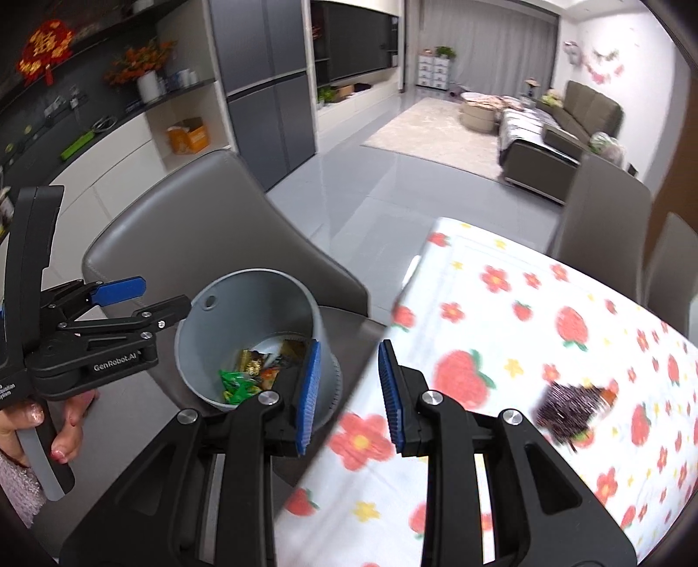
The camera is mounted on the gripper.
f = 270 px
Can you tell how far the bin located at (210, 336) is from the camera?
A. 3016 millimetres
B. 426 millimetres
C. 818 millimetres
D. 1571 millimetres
B.
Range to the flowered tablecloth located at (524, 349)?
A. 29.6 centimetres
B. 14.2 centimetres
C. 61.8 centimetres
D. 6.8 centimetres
A.
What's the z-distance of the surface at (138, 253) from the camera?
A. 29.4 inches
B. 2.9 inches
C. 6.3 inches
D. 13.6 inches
D.
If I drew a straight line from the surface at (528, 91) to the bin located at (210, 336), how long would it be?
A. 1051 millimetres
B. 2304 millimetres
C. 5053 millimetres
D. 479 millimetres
C.
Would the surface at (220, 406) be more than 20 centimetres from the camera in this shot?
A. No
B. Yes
B.
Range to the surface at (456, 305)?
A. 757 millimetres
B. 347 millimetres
B.
